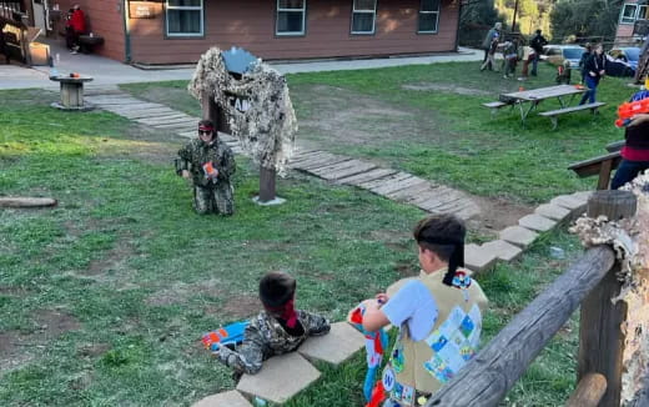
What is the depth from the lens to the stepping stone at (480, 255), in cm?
521.1
